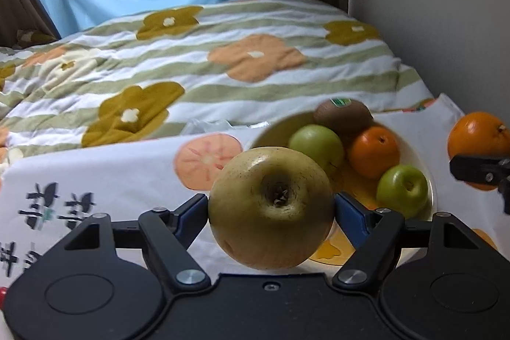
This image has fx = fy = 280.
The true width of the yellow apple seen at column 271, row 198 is 0.06m.
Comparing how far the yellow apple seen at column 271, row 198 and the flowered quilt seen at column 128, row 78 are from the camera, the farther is the flowered quilt.
